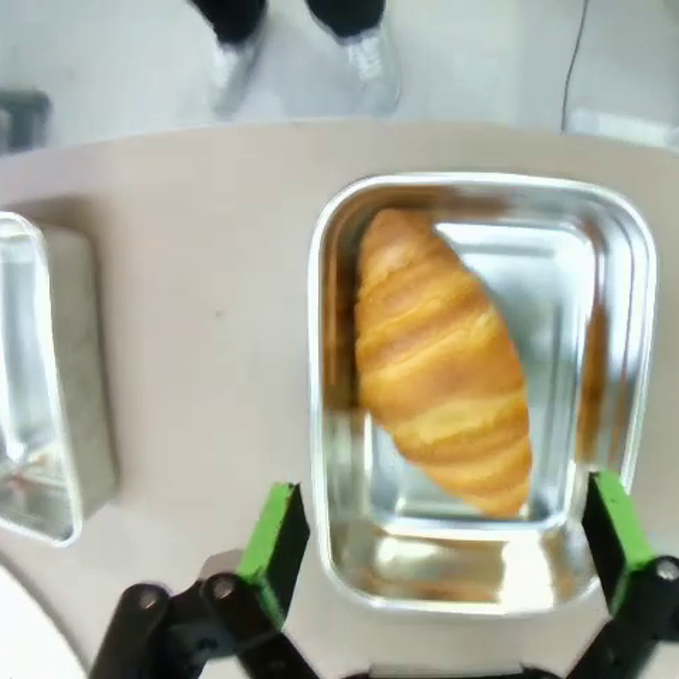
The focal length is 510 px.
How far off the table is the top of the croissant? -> 5 centimetres
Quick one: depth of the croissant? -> 19 centimetres
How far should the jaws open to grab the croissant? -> 7 centimetres
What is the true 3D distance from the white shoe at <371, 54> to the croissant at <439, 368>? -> 100 centimetres
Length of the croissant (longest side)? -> 12 centimetres
